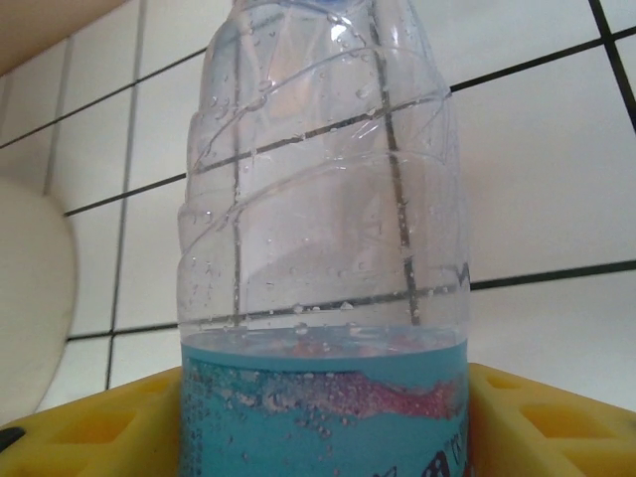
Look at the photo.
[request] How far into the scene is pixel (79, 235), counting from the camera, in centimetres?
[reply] 29.9 centimetres.
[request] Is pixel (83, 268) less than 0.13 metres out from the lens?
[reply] No.
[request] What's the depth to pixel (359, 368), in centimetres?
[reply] 6.1 centimetres.
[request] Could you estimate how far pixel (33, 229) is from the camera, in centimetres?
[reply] 27.2 centimetres.
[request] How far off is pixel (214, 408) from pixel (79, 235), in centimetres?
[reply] 28.9 centimetres.
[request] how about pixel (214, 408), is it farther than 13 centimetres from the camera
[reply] No.
